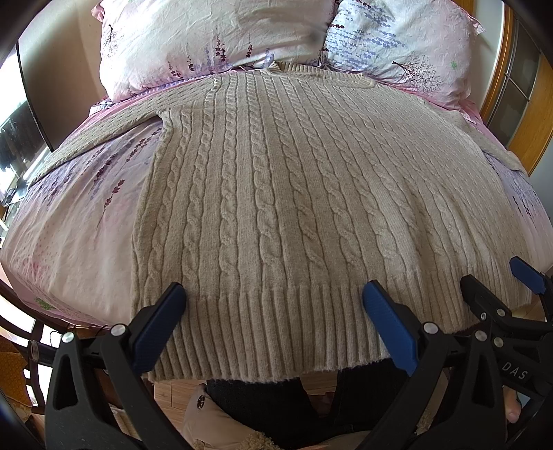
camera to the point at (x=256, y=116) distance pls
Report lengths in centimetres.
around 20.8 centimetres

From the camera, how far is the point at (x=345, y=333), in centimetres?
around 9.7 centimetres

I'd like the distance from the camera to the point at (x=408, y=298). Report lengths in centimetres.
around 10.0 centimetres

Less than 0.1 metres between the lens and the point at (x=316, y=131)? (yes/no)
no

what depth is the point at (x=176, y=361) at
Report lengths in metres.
around 0.088 metres

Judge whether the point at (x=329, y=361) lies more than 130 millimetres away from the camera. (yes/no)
no

